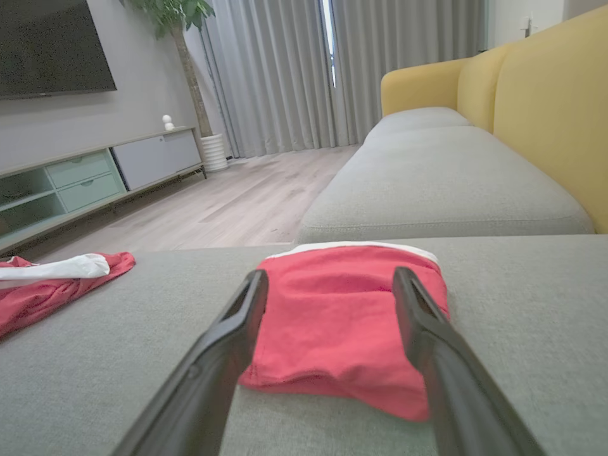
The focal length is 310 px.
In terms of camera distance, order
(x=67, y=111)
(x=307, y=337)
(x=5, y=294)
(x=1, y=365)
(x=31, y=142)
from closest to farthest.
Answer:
(x=307, y=337)
(x=1, y=365)
(x=5, y=294)
(x=31, y=142)
(x=67, y=111)

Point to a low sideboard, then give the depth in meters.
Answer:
(47,184), 1.900 meters

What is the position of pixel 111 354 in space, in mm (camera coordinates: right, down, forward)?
(-182, 119, 294)

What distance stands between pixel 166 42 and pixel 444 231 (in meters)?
3.700

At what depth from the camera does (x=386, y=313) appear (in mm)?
208

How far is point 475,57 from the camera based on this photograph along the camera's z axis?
6.324 feet

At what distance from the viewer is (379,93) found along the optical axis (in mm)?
3425

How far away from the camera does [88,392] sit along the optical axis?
0.839 feet

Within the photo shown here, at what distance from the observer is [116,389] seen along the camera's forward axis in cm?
25.1

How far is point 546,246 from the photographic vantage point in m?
0.346

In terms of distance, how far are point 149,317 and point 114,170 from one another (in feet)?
7.554

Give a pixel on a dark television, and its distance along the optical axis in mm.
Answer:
(9, 50), 1944 mm

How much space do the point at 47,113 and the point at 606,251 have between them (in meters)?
2.926

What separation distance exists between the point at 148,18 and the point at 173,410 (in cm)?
390.9

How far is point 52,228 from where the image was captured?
2.287 metres

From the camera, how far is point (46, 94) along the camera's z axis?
84.08 inches

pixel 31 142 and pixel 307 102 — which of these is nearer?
pixel 31 142

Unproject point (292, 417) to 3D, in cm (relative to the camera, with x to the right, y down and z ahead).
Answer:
(-0.8, 12.4, 19.6)

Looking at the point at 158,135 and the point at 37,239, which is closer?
the point at 37,239
